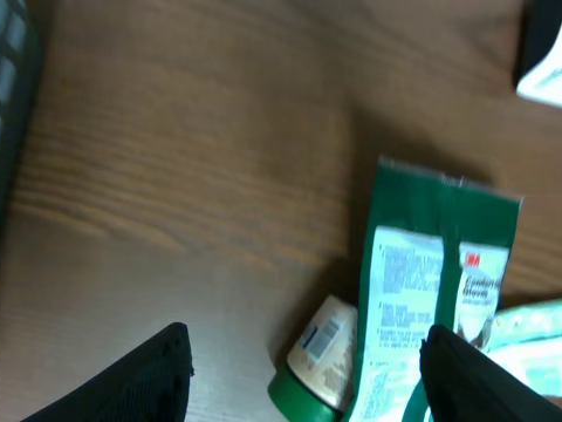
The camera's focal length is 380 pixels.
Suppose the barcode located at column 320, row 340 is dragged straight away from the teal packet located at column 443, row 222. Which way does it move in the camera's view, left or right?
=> left
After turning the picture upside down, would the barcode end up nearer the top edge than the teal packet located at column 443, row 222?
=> yes
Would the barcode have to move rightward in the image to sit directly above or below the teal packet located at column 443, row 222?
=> yes
